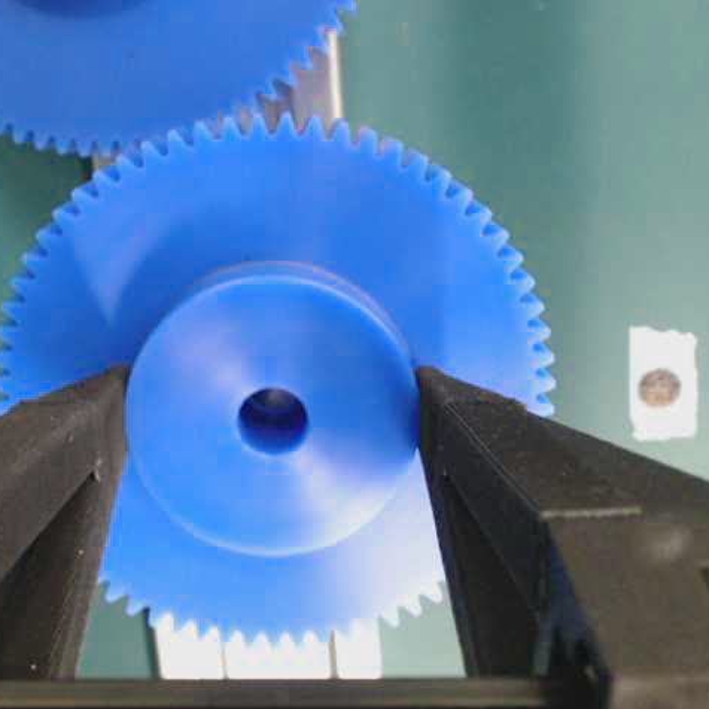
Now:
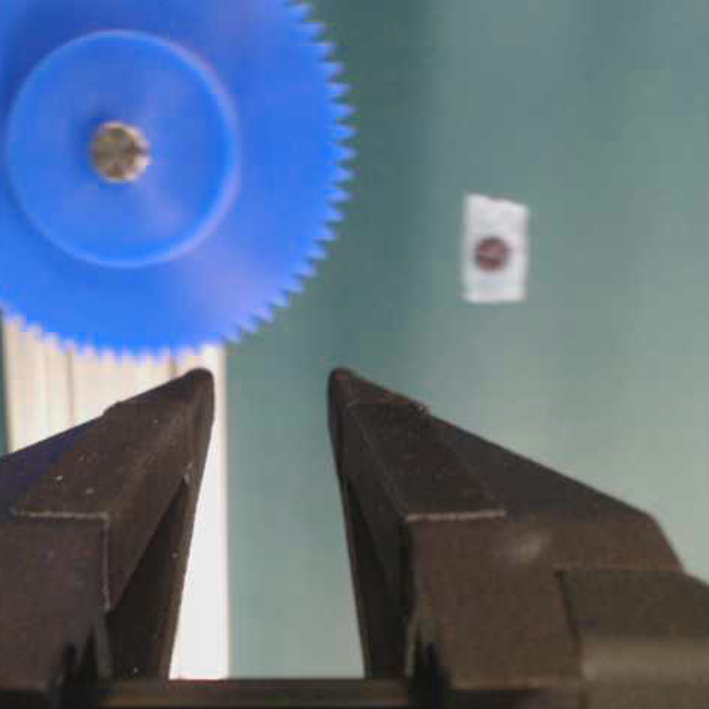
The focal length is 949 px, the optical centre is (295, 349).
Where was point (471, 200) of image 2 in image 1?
[633, 333]
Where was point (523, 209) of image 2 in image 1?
[690, 338]
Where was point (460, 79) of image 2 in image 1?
[611, 197]
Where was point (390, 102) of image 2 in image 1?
[532, 229]
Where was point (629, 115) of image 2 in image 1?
out of view
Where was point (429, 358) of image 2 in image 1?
hidden
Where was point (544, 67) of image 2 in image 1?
[707, 175]
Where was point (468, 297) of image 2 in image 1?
[634, 435]
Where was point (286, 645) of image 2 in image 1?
out of view
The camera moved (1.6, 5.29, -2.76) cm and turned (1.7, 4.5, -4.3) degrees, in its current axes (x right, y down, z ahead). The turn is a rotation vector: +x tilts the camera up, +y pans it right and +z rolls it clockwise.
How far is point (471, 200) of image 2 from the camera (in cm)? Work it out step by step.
In image 1: (633, 333)
Lens distortion: small
Corrected for the turn = (633, 333) rotated by (-1.7, -4.5, 4.3) degrees = (550, 383)
Parallax in y = 383 − 200 = 183 px
Pixels from centre = 383 − 349 = 34 px
Depth = (focal length × move down − pixels from centre × move ahead) / parallax = (949 × 5.29 − 34 × (-2.76)) / 183 = (5020.21 − (-93.84)) / 183 = 5114.05 / 183 = 27.9 cm
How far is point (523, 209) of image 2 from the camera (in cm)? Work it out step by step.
In image 1: (690, 338)
Lens distortion: small
Corrected for the turn = (690, 338) rotated by (-1.7, -4.5, 4.3) degrees = (604, 392)
Parallax in y = 392 − 209 = 183 px
Pixels from centre = 392 − 349 = 43 px
Depth = (focal length × move down − pixels from centre × move ahead) / parallax = (949 × 5.29 − 43 × (-2.76)) / 183 = (5020.21 − (-118.68)) / 183 = 5138.89 / 183 = 28.1 cm
